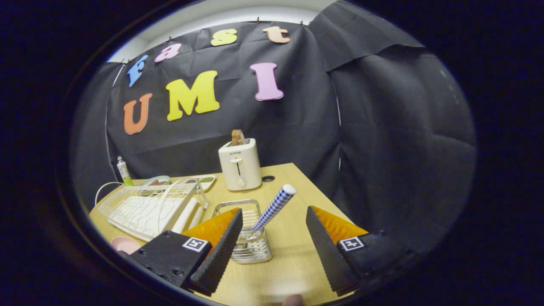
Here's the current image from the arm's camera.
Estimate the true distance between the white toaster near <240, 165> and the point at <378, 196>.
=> 66.3 cm
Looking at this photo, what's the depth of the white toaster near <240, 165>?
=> 40.1 cm
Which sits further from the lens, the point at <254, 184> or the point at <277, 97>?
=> the point at <277, 97>
